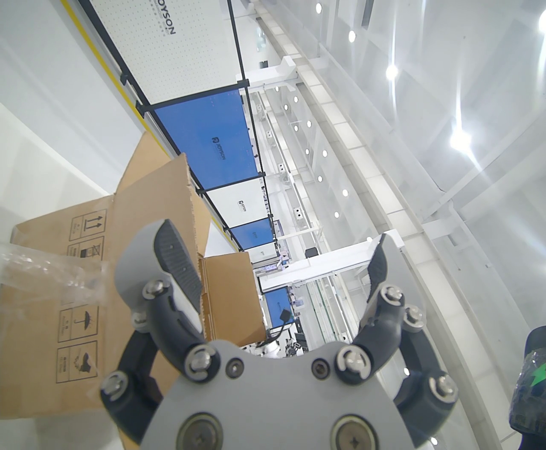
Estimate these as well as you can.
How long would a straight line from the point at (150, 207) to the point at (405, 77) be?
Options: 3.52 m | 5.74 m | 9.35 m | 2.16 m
5.74 m
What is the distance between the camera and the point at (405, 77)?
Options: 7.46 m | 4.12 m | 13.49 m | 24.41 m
4.12 m
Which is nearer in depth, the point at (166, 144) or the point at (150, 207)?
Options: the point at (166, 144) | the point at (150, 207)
the point at (150, 207)
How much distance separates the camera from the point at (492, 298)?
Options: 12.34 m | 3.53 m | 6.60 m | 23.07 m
3.53 m
